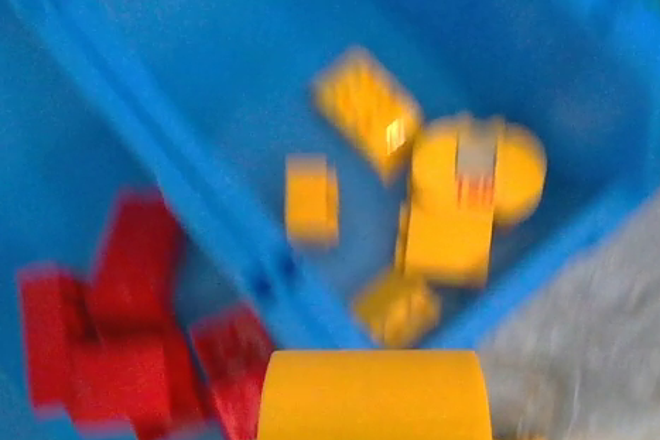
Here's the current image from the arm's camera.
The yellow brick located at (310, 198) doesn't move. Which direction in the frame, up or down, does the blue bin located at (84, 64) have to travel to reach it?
down
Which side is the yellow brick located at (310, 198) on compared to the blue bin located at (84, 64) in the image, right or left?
right
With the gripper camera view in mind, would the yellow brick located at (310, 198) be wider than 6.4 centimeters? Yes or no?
no
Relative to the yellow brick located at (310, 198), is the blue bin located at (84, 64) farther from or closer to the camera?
closer
